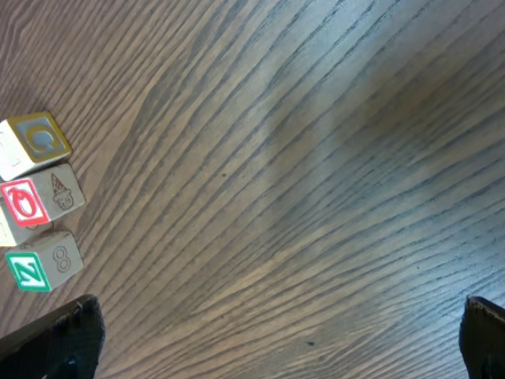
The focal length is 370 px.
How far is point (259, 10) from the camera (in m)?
0.177
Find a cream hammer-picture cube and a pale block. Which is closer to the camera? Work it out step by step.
Cream hammer-picture cube: pixel (24, 143), depth: about 21.3 cm
Pale block: pixel (45, 261), depth: about 24.9 cm
Compare the depths: 21.3 < 24.9
Closer: cream hammer-picture cube
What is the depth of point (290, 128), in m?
0.193
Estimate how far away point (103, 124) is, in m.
0.225
